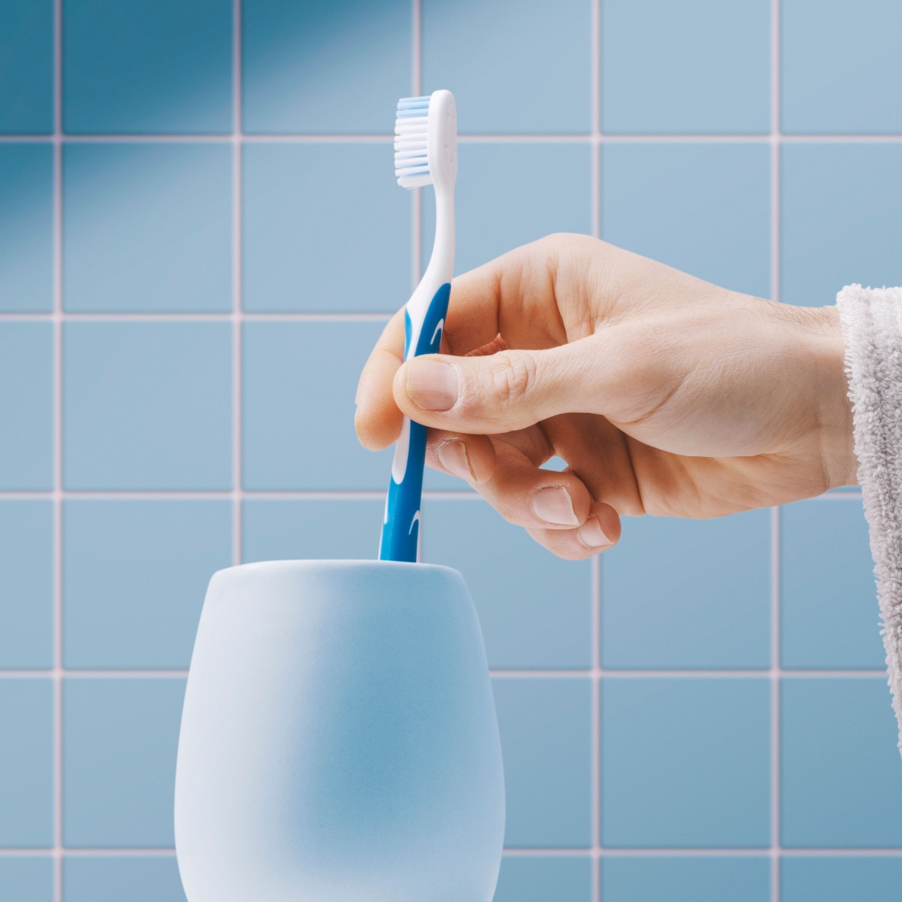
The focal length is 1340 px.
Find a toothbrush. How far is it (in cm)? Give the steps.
Location: (425, 304)
Endpoints: (404, 560), (437, 91)
Size in the image = sqrt((437 - 404)^2 + (560 - 91)^2) = 470 px
Real size: about 15.0 cm
Distance = focal length * real size / size in the image = 1340 * 15.0 / 470 = 42.8 cm
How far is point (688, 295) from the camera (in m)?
0.491
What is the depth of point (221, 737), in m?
0.355
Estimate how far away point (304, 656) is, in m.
0.353
